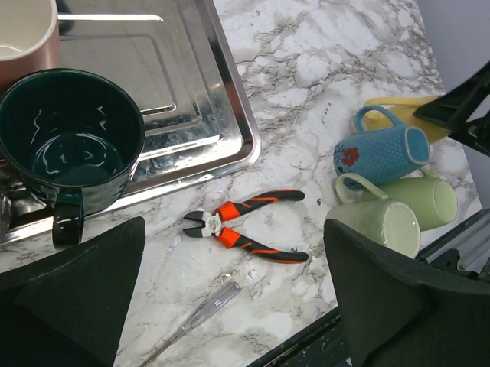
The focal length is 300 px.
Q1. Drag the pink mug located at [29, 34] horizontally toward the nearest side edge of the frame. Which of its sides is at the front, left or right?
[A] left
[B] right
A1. [A]

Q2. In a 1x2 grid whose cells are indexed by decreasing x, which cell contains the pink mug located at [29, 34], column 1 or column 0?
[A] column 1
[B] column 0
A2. [A]

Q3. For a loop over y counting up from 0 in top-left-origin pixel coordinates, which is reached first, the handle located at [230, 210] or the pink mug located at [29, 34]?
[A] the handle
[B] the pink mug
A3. [B]

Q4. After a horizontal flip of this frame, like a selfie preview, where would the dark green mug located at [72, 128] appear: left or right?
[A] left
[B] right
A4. [B]

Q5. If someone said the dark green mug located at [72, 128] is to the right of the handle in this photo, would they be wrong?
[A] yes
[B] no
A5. [A]

